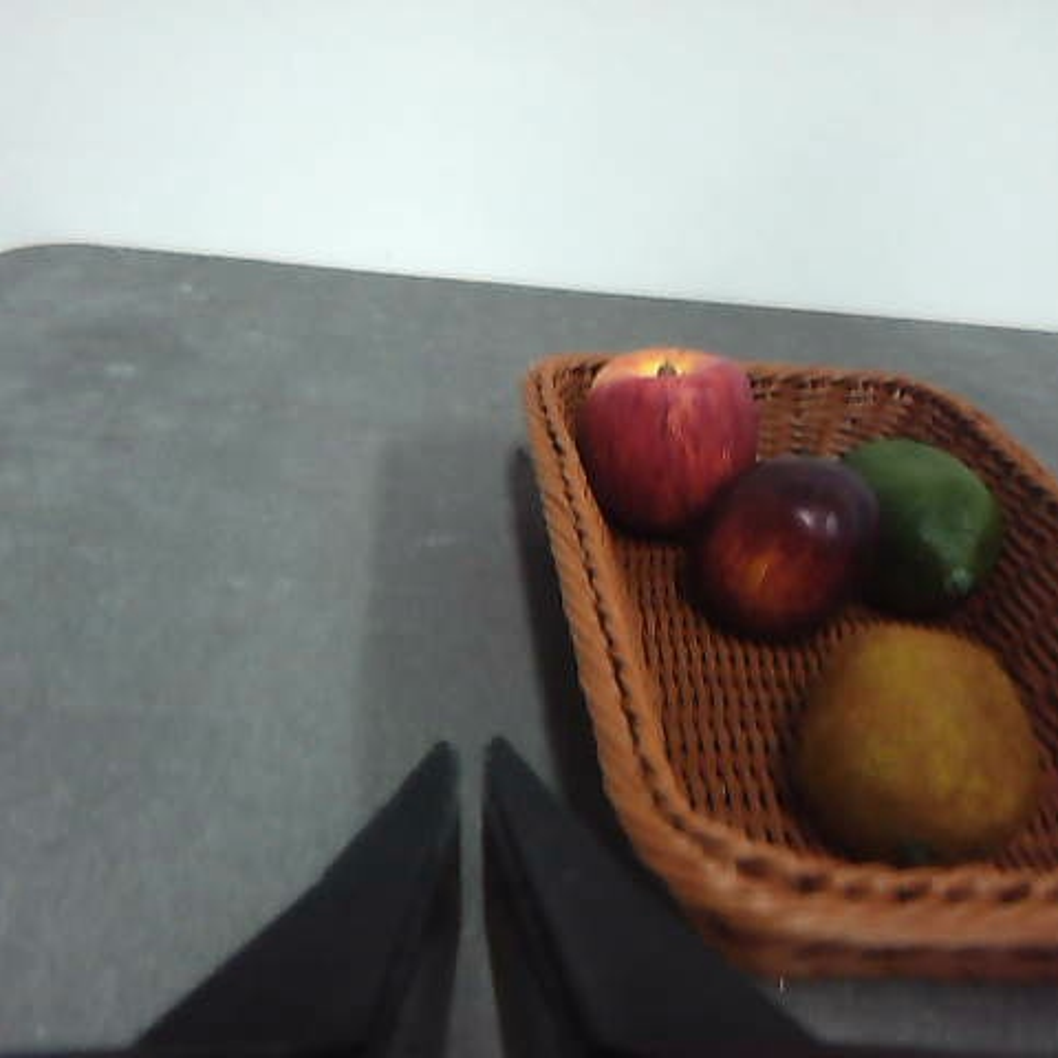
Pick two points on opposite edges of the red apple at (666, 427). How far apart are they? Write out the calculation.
Real size ≈ 6.8 cm
Edges: (666, 360), (666, 534)
Size in pixels = 534 − 360 = 174 px
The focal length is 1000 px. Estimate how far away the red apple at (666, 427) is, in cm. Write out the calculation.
Depth = focal length × real size ÷ size in pixels = 1000 × 6.8 ÷ 174 = 39.1 cm
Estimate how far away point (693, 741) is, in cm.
30.7
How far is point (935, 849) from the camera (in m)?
0.249
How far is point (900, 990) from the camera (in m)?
0.250
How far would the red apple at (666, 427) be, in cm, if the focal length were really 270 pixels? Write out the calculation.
Depth = focal length × real size ÷ size in pixels = 270 × 6.8 ÷ 174 = 10.6 cm
